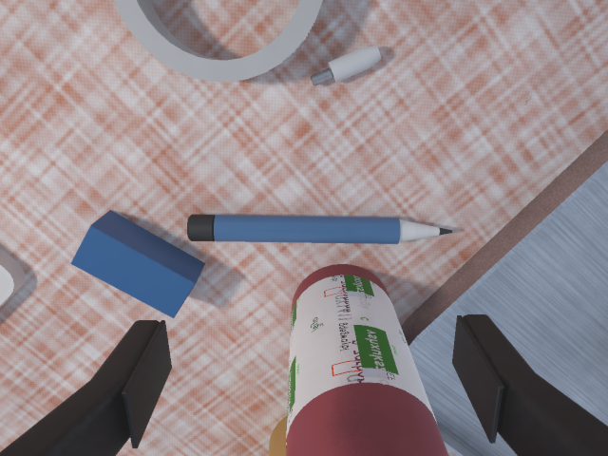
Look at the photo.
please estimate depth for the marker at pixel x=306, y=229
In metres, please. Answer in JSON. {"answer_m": 0.250}
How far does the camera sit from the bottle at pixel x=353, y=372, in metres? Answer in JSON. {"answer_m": 0.178}
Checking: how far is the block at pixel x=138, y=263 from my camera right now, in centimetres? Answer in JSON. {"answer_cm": 24.2}
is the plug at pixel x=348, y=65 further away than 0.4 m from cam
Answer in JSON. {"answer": false}
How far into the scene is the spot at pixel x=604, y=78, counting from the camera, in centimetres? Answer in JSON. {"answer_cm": 23.8}
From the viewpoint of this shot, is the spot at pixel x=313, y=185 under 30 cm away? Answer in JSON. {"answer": true}
